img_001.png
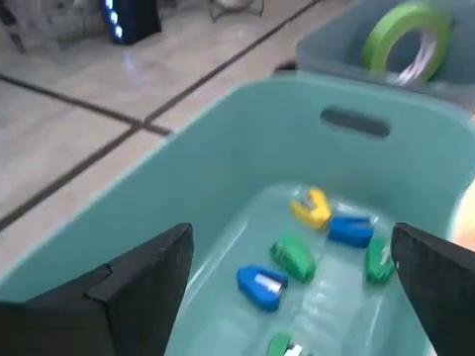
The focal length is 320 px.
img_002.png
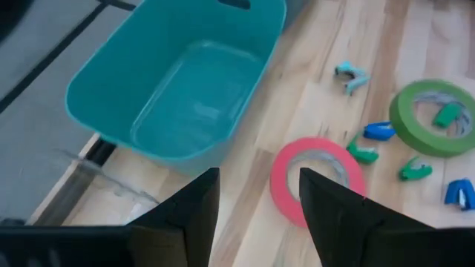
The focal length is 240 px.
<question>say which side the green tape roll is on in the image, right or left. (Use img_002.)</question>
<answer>Right.</answer>
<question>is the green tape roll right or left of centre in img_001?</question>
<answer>Right.</answer>
